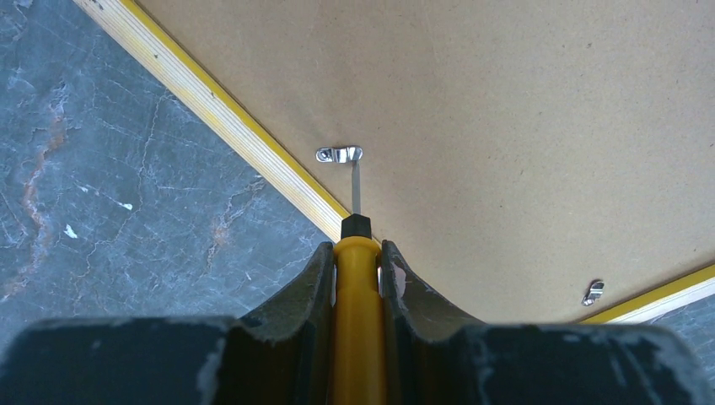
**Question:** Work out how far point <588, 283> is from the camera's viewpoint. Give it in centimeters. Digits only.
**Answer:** 23.4

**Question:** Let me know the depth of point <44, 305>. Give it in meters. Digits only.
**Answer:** 0.265

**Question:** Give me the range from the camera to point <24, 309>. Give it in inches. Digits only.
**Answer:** 10.5

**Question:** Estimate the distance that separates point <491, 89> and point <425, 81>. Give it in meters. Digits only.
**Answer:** 0.031

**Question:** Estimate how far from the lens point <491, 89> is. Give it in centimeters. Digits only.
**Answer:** 17.0

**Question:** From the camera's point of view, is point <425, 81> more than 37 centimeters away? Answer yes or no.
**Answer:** no

